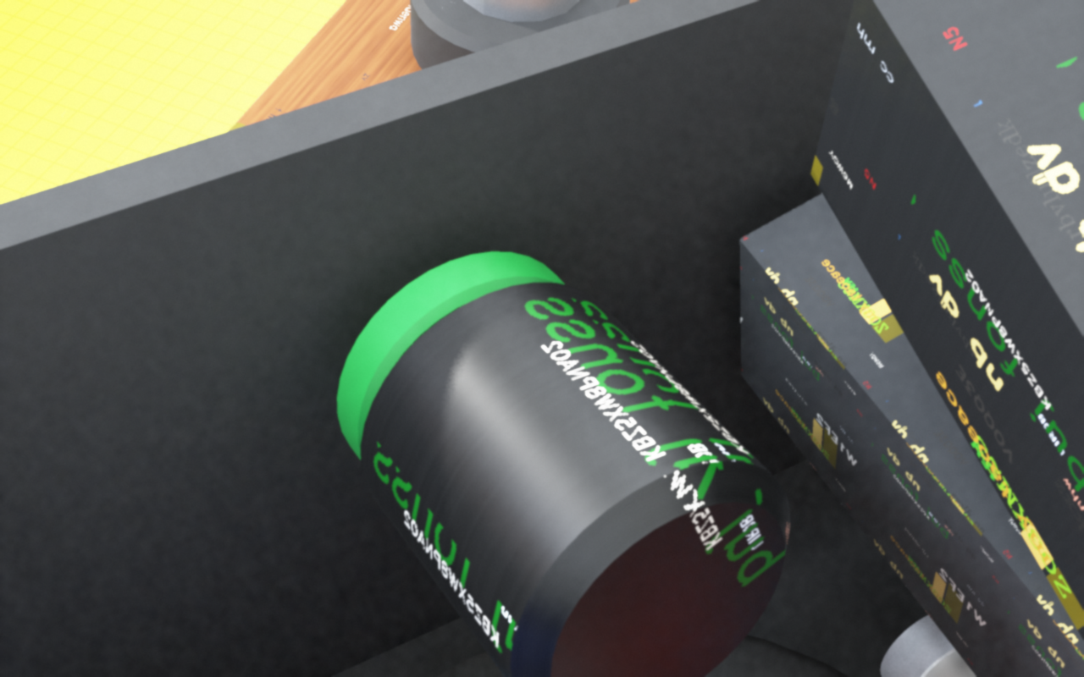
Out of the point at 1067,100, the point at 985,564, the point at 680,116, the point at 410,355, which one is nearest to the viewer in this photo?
the point at 1067,100

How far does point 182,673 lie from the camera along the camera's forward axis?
48.0 centimetres

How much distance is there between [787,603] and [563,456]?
23.6 cm

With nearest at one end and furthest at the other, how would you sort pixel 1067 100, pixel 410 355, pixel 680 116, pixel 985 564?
pixel 1067 100, pixel 410 355, pixel 985 564, pixel 680 116

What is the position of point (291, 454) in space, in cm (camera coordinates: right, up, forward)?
(-6.6, -3.1, 43.7)

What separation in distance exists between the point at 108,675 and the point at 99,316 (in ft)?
0.453

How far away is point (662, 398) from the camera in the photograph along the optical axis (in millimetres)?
350

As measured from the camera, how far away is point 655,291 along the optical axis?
18.58 inches

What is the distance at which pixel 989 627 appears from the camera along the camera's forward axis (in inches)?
16.30

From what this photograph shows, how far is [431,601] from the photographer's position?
1.719 feet

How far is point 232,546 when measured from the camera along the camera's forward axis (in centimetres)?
45.1

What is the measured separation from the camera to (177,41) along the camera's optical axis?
2.175m

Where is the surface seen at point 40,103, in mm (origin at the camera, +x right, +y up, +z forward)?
(-629, 294, 2081)

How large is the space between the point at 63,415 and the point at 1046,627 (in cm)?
23.1

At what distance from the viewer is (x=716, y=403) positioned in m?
0.531

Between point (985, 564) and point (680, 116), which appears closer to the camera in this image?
point (985, 564)

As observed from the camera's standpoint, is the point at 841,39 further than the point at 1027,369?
Yes

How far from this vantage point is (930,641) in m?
0.477

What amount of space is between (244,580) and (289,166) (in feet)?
0.480

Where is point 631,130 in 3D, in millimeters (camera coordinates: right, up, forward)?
(23, 52, 419)

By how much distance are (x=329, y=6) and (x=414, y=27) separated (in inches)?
61.74

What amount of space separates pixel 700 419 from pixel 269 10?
6.479 ft

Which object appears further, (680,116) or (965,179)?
(680,116)
